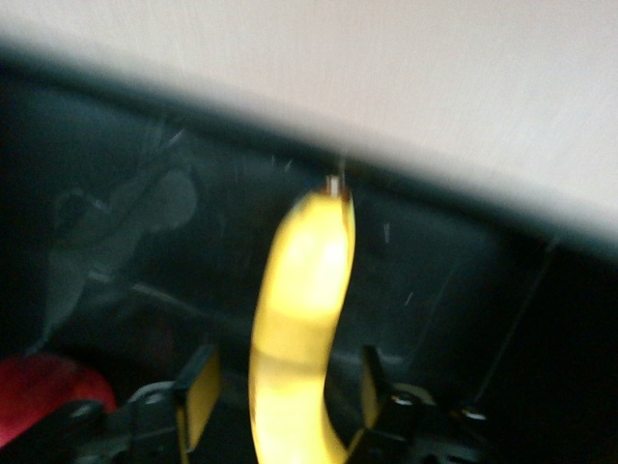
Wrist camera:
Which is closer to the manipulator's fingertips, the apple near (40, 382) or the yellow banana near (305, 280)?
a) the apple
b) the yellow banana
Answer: b
